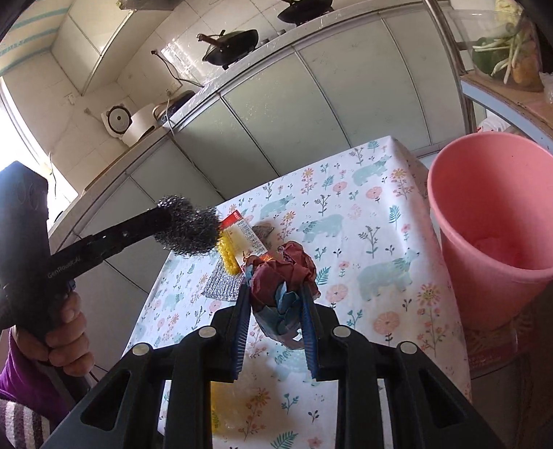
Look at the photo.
- camera distance difference the spot at pixel [374, 340] vs the spot at pixel [324, 329]: 2.8in
- depth to the spot at pixel [209, 224]: 6.5in
- farther object (the spot at pixel [279, 56] | the spot at pixel [439, 310]): The spot at pixel [279, 56]
